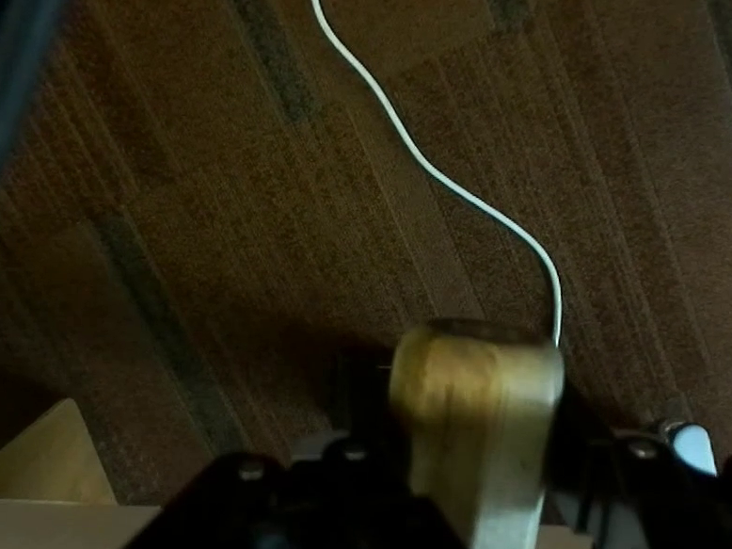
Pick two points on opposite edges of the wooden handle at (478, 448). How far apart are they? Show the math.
Real size ~ 2.8 cm
Opposite edges: (407, 437), (544, 460)
Size in pixels = sqrt((544 - 407)**2 + (460 - 437)**2) = 139 px
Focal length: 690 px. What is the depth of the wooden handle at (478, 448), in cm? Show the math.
Distance = focal length * real size / size in pixels = 690 * 2.8 / 139 = 13.9 cm
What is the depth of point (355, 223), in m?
0.97
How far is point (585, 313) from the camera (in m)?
1.05
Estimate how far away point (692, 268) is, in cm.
104.9
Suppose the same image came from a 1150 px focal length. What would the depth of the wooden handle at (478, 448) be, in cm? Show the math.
Distance = focal length * real size / size in pixels = 1150 * 2.8 / 139 = 23.2 cm
